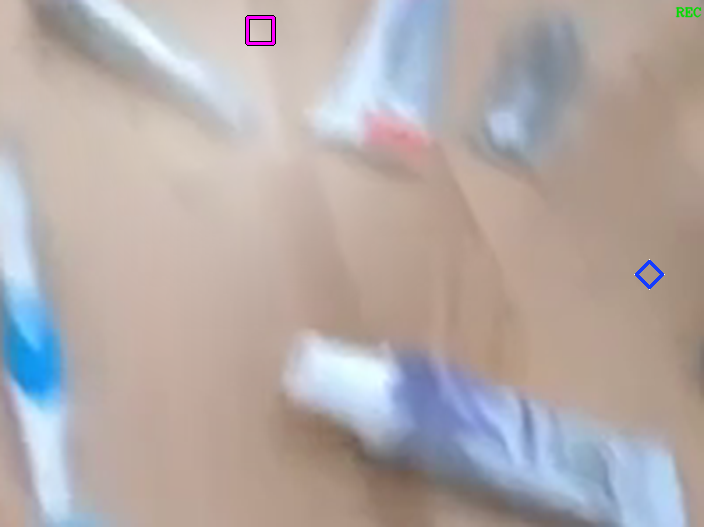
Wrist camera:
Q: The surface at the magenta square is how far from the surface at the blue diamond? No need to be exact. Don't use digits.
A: Fifteen centimetres
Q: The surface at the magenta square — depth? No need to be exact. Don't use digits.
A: Forty centimetres
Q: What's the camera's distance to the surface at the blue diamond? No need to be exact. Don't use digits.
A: Thirty-six centimetres
